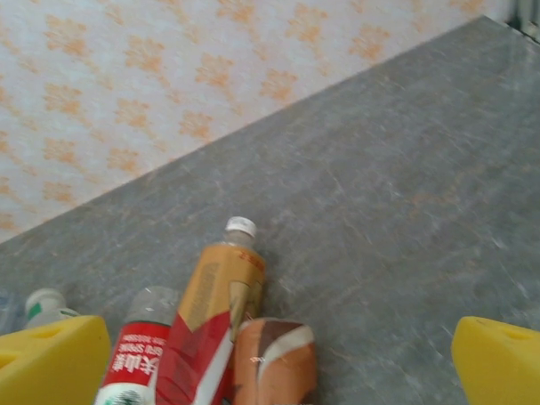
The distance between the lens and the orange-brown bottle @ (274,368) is nine inches.
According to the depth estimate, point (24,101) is twenty inches from the camera.
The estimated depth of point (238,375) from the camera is nine inches.
